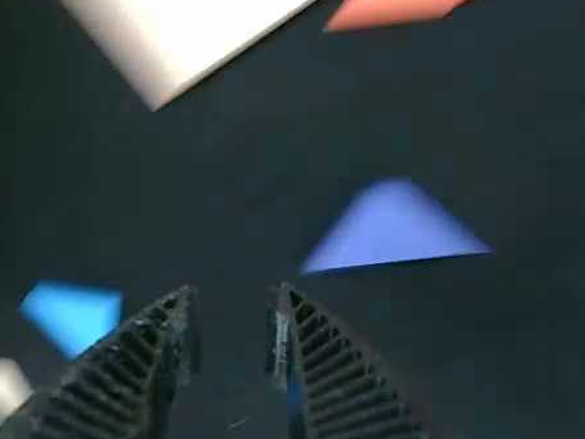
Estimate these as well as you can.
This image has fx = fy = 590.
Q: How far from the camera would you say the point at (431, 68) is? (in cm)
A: 23 centimetres
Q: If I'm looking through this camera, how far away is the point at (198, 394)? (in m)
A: 0.26 metres
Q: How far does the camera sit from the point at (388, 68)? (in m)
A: 0.23 metres
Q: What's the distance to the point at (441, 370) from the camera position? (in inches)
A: 11 inches
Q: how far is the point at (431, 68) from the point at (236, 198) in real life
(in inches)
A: 4 inches
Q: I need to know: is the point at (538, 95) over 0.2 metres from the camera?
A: yes
